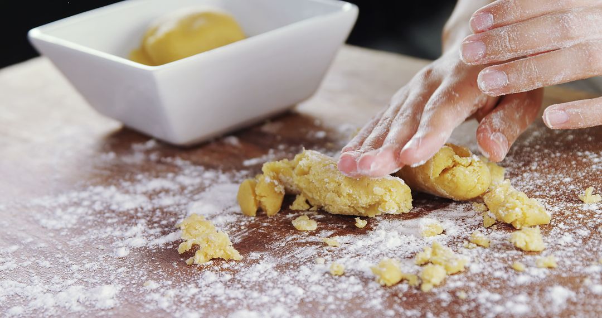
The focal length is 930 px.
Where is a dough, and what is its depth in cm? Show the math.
Location: (328, 187)
Edges: (243, 182), (411, 198)
Span in the image = √((411 - 243)² + (198 - 182)²) = 169 px
Real span ≈ 13.0 cm
Distance from the camera = focal length · real span / span in the image = 930 · 13.0 / 169 = 71.5 cm
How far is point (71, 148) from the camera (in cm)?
91.5
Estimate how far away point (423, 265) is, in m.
0.649
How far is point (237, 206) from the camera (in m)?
0.761
